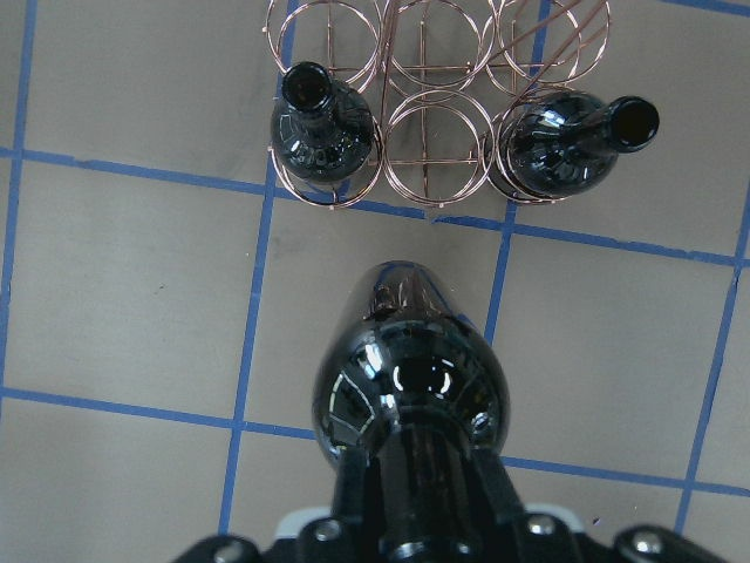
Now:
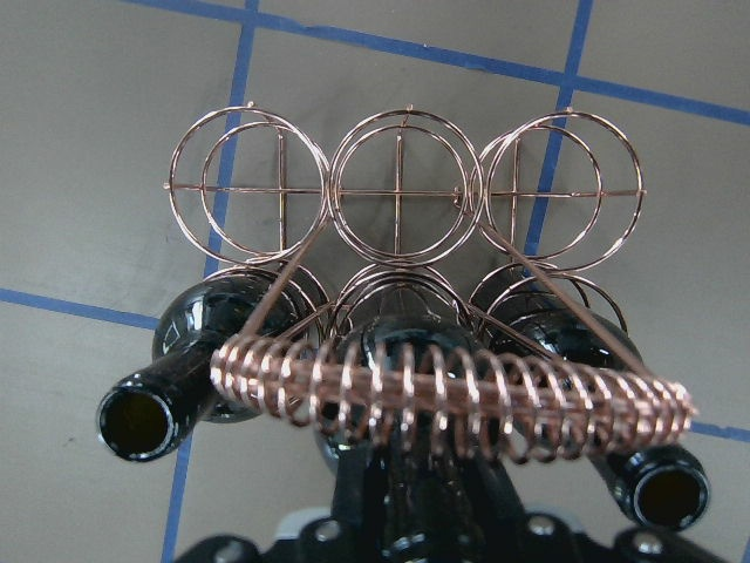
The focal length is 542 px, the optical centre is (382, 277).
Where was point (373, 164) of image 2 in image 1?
[402, 46]
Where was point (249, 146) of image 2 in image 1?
[305, 35]
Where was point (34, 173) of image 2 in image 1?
[130, 63]
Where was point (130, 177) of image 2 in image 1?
[209, 64]
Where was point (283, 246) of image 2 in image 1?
hidden
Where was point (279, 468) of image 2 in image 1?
[334, 303]
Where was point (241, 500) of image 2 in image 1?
[304, 332]
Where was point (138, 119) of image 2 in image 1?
[215, 16]
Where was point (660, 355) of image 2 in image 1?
[634, 193]
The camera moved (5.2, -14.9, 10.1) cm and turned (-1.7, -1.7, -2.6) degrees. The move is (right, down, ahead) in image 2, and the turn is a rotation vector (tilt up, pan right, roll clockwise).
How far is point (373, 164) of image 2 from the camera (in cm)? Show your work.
In image 1: (402, 46)
Lens distortion: small
Without the rotation = (402, 46) rotated by (1.7, 1.7, 2.6) degrees = (429, 28)
Parallax in y = 28 − 164 = -136 px
Pixels from centre = 28 − 277 = -249 px
Depth = (focal length × move down − pixels from centre × move ahead) ÷ parallax = (542 × (-14.9) − (-249) × 10.1) ÷ (-136) = (-8075.8 − (-2514.9)) ÷ (-136) = -5560.9 ÷ (-136) = 40.9 cm
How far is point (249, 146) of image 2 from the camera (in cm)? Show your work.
In image 1: (305, 35)
Lens distortion: small
Without the rotation = (305, 35) rotated by (1.7, 1.7, 2.6) degrees = (332, 13)
Parallax in y = 13 − 146 = -133 px
Pixels from centre = 13 − 277 = -264 px
Depth = (focal length × move down − pixels from centre × move ahead) ÷ parallax = (542 × (-14.9) − (-264) × 10.1) ÷ (-133) = (-8075.8 − (-2666.4)) ÷ (-133) = -5409.4 ÷ (-133) = 40.7 cm
